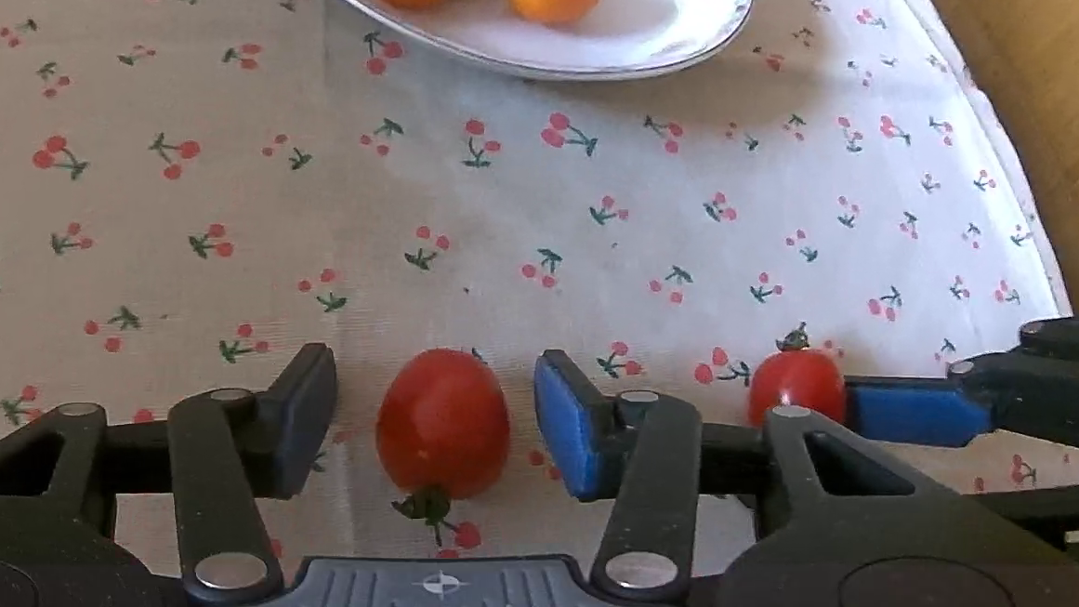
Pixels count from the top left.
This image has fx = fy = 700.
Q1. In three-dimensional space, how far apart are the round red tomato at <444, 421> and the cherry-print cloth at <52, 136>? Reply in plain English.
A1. Approximately 0.148 meters.

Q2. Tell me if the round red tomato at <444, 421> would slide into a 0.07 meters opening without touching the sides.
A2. yes

